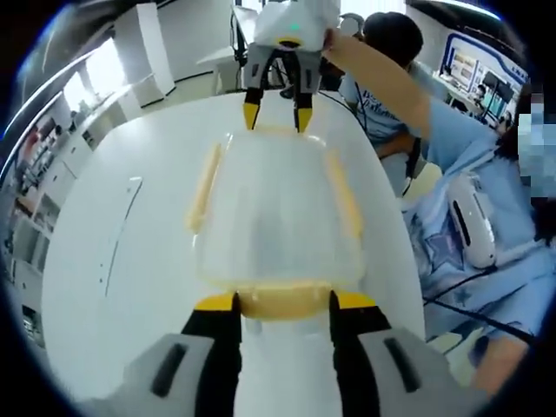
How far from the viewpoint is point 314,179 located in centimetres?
22.8

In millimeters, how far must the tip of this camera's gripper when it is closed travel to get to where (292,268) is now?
53

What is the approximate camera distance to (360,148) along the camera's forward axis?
38.3cm

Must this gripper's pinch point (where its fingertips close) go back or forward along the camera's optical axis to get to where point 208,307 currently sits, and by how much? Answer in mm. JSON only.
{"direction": "back", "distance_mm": 42}

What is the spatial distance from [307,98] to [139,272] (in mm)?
388

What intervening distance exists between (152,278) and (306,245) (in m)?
0.26

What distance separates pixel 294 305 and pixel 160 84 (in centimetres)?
448.8

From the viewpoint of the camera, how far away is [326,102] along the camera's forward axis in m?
0.52

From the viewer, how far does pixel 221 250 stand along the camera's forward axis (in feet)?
0.59

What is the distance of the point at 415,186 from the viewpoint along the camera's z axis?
114.8 cm

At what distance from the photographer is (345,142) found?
39.5 centimetres

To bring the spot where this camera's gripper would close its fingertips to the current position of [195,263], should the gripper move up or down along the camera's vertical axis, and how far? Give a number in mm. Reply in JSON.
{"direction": "down", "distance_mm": 35}

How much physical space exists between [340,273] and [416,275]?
0.493ft

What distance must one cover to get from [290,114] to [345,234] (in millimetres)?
411

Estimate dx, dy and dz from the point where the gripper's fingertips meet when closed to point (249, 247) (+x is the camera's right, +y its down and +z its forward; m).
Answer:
(-0.031, -0.010, 0.058)

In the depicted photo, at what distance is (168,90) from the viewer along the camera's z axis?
292.5cm

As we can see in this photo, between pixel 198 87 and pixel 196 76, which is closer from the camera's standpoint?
pixel 198 87

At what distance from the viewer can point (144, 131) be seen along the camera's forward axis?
516mm

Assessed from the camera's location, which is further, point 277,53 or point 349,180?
point 349,180

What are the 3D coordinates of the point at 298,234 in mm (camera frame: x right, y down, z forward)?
(17, 27, 191)

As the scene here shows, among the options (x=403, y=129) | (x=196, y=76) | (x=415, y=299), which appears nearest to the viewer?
(x=415, y=299)

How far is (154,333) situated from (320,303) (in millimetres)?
271

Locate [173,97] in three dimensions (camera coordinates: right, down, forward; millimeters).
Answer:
(-2231, -2255, 2747)

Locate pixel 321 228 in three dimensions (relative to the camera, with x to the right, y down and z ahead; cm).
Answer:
(4.3, 2.2, 19.5)

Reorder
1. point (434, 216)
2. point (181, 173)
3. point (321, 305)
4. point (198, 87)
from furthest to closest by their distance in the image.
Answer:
point (198, 87)
point (181, 173)
point (434, 216)
point (321, 305)

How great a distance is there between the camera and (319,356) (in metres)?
0.17

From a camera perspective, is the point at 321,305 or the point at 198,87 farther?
the point at 198,87
